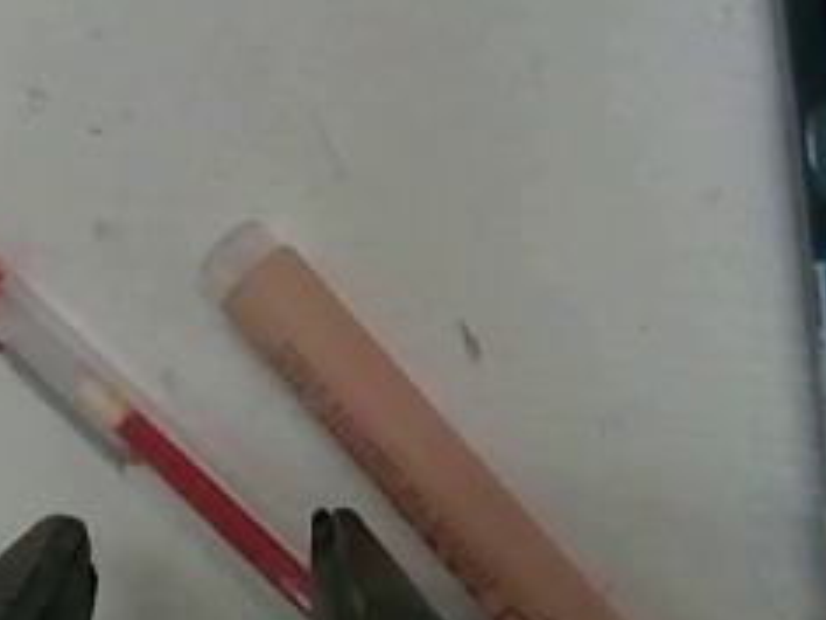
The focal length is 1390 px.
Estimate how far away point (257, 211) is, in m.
0.17
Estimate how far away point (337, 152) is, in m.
0.17
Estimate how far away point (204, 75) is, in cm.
17.2
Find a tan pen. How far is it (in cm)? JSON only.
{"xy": [540, 600], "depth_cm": 15.6}
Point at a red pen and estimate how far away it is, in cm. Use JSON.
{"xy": [19, 327], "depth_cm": 18.3}
